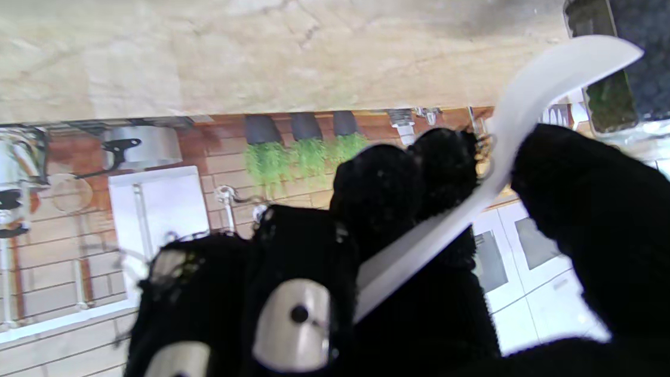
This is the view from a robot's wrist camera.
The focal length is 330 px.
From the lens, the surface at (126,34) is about 19.7cm away.
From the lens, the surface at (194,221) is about 48.1cm away.
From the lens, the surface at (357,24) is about 23.1cm away.
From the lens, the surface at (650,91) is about 19.5cm away.
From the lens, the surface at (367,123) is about 65.5cm away.
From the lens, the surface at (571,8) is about 23.7cm away.
